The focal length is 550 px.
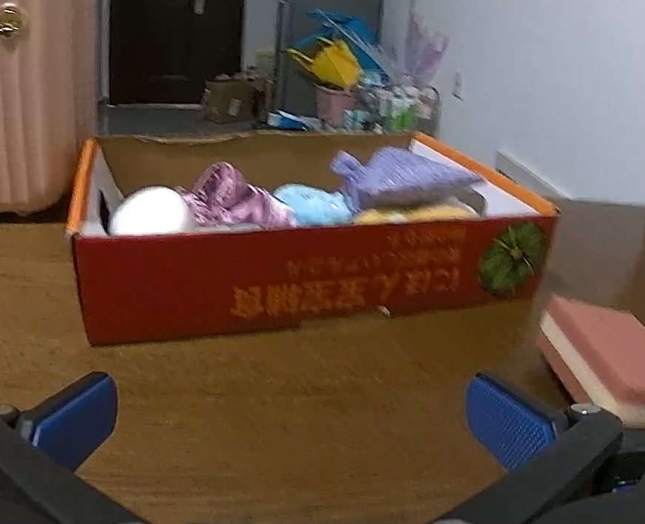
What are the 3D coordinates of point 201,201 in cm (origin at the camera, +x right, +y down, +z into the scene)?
(-9.2, -4.6, 41.2)

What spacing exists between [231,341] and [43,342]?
114 millimetres

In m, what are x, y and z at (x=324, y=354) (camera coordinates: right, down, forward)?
(0.001, 0.054, 0.320)

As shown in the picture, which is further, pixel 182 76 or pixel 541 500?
pixel 182 76

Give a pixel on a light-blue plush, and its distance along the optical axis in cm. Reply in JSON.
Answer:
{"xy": [315, 201], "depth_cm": 43.2}

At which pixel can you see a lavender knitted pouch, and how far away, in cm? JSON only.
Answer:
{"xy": [403, 177], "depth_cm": 37.7}

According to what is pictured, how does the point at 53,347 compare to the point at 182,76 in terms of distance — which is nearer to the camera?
the point at 53,347

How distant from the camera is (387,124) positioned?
1.94 metres

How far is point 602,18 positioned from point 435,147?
817 millimetres

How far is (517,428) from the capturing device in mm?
114

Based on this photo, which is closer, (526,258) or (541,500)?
(541,500)

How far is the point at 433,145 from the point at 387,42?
2408 millimetres

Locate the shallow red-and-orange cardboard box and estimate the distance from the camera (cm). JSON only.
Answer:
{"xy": [296, 284], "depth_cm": 32.3}

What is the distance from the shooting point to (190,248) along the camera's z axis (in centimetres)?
28.8

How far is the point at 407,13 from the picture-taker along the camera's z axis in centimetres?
236.6

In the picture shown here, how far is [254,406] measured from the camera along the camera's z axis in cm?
27.3

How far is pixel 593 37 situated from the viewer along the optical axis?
3.473 feet

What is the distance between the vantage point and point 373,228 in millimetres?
321

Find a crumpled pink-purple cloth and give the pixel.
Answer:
(234, 199)

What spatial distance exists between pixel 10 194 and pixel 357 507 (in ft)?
1.27

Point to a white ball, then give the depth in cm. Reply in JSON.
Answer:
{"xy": [149, 212], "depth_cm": 35.8}

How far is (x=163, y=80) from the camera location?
4420 millimetres
